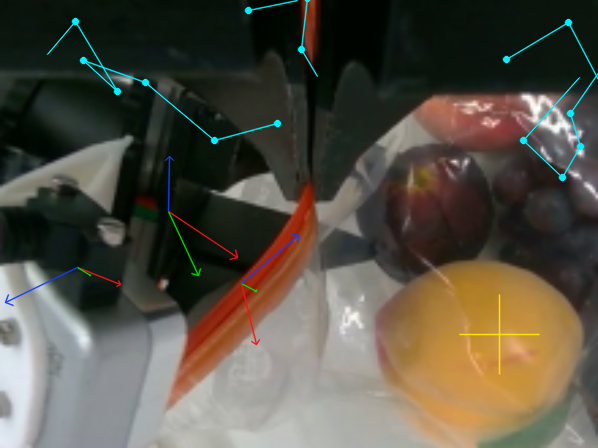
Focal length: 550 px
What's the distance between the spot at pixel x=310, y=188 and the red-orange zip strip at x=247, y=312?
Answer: 3.6 centimeters
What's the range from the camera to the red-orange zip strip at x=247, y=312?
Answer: 14.1 centimeters
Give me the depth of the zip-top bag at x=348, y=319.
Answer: 31.6 centimeters
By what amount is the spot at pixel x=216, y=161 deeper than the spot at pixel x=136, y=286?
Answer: 3.5 centimeters
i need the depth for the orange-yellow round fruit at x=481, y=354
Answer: 20.2 centimeters
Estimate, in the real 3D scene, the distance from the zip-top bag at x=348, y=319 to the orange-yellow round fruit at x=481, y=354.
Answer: 12.0 centimeters
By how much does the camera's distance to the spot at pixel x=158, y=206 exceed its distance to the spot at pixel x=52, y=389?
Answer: 5.3 centimeters
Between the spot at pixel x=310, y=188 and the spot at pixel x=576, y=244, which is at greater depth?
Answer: the spot at pixel x=576, y=244
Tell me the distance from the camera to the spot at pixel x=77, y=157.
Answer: 14.5 centimeters
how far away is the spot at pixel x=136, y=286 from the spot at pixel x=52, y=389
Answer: 2.7 centimeters
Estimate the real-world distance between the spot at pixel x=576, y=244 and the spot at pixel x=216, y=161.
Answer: 17.1 centimeters
